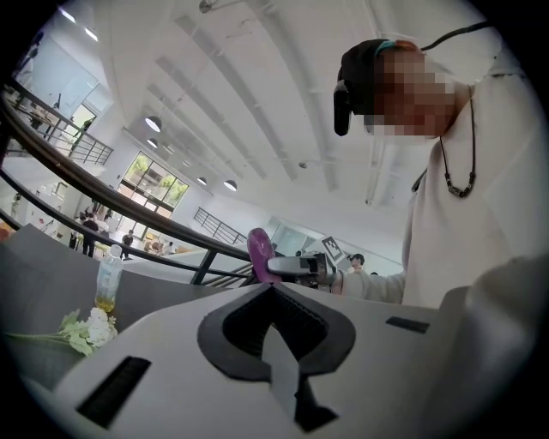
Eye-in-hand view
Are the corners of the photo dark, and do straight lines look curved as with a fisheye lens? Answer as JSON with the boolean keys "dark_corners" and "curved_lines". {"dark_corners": true, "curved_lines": true}
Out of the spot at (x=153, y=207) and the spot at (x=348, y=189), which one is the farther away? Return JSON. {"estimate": "spot at (x=153, y=207)"}
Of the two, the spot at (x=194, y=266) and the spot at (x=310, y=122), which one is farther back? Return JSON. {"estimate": "spot at (x=310, y=122)"}
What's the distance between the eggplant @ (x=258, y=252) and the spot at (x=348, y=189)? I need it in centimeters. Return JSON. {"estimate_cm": 405}
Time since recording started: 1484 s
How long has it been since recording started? It has been 1484 seconds since recording started.
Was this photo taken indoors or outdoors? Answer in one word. Indoors
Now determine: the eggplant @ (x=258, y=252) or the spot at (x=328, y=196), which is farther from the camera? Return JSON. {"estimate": "spot at (x=328, y=196)"}
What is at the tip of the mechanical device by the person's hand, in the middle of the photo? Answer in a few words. a smooth purple object
